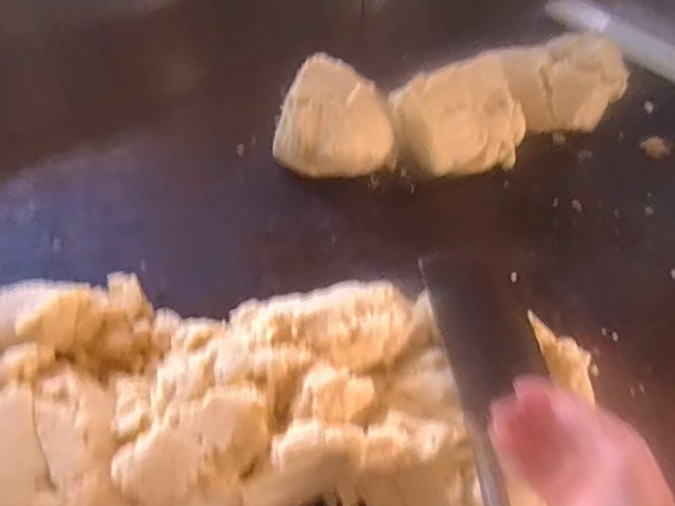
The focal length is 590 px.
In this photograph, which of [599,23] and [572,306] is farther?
[599,23]

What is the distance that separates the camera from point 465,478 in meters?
0.518

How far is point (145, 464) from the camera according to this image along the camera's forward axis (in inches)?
19.84

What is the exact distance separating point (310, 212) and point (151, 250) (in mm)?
238

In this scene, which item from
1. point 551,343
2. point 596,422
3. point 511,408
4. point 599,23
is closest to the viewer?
point 596,422

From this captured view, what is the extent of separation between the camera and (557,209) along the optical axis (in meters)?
0.929

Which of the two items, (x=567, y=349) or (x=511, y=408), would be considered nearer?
(x=511, y=408)

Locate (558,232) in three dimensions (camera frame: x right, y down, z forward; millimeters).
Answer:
(341, -32, 913)

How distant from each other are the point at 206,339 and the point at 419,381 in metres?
0.210

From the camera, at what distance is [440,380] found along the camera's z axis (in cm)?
56.2

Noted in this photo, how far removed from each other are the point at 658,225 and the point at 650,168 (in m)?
0.119

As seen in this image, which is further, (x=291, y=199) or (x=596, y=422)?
(x=291, y=199)

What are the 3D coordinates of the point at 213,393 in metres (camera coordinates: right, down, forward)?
(-0.110, 0.125, 0.528)

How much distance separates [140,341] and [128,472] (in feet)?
0.552

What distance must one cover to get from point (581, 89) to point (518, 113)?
0.153 m

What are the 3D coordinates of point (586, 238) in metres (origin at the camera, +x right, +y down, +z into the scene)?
(0.381, -0.022, 0.908)

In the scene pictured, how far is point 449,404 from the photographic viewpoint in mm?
549

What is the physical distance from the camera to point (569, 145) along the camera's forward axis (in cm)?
101.7

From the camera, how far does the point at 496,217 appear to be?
36.23 inches

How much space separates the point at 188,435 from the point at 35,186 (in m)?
0.596

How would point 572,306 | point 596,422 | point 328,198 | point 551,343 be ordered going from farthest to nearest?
point 328,198, point 572,306, point 551,343, point 596,422

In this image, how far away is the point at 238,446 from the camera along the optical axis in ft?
1.655

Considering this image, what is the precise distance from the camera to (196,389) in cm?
53.4
